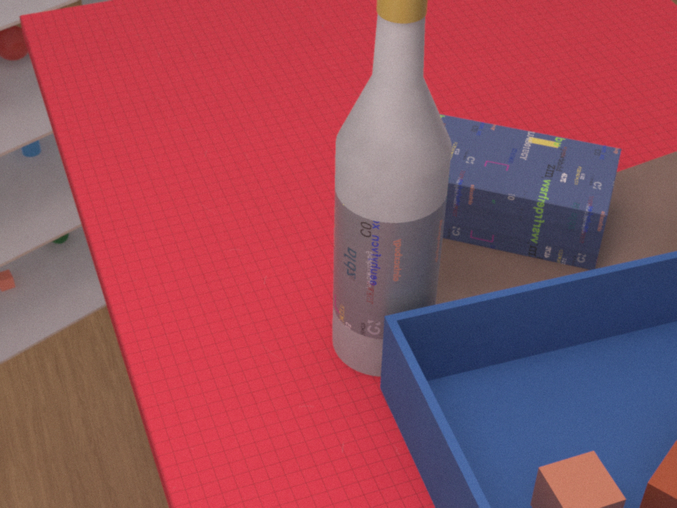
Which is the far one, the bottle at (388, 192) or the box at (528, 192)?
the box
how far away is the point at (427, 269) from the bottle at (388, 192)
I need it in cm. Write numbers in words.
eight centimetres
What's the camera depth reading for the point at (367, 49)? I need it in cm. Write numbers in words.
one hundred seventeen centimetres
